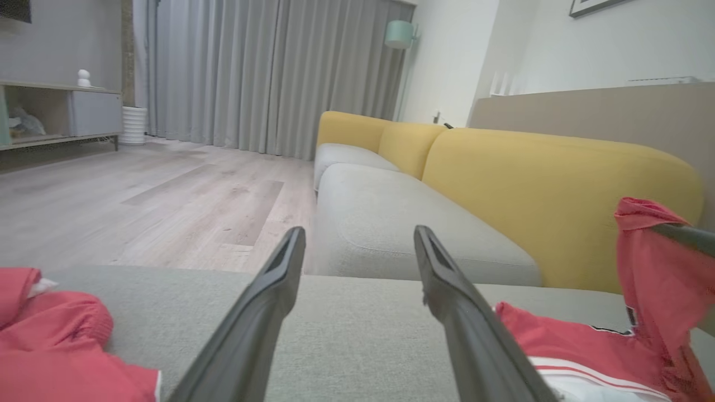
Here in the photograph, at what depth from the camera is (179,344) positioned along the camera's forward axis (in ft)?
0.777

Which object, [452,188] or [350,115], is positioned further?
[350,115]

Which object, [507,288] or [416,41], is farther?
[416,41]

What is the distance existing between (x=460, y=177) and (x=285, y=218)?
3.108 ft

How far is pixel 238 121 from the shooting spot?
10.878 ft

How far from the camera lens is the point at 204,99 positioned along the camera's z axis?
3.177 meters

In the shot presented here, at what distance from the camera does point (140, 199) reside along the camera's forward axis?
55.99 inches

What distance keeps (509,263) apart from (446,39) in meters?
2.278

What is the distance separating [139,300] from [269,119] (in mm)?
3432

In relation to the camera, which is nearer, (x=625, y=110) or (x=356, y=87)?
(x=625, y=110)

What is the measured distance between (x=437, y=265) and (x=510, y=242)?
0.818 meters

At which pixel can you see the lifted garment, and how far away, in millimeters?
(653, 268), 262 millimeters

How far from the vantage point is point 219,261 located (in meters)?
1.027

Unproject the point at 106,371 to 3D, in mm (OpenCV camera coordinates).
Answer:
(-166, 105, 171)

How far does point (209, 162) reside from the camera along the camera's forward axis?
8.094 ft

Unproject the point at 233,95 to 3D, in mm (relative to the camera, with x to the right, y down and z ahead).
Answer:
(-1479, -1405, 3210)

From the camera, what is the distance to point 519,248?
76.9 cm

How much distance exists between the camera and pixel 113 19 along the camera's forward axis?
2.326 meters
